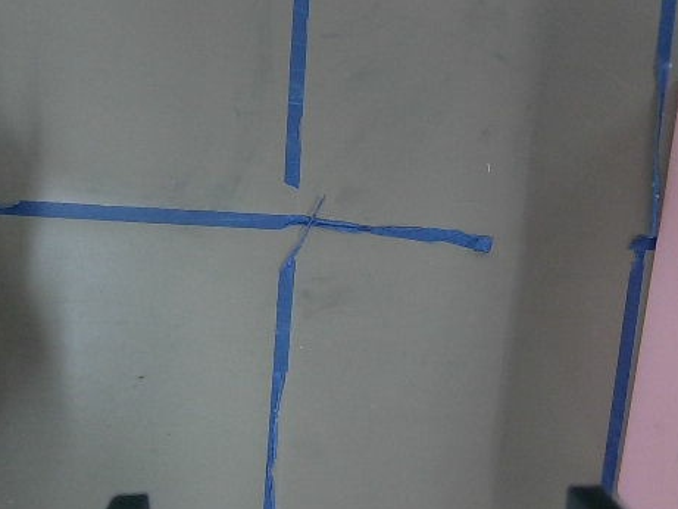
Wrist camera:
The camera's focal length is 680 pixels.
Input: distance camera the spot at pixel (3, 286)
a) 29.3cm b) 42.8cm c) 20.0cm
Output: b) 42.8cm
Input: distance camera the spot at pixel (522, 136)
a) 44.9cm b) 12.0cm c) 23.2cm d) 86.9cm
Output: a) 44.9cm
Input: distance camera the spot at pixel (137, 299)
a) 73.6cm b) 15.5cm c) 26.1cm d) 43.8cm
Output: d) 43.8cm
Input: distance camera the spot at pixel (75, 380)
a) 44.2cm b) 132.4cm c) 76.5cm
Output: a) 44.2cm
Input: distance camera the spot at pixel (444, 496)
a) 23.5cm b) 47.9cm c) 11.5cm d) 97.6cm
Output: b) 47.9cm
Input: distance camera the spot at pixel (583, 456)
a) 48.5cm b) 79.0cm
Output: a) 48.5cm
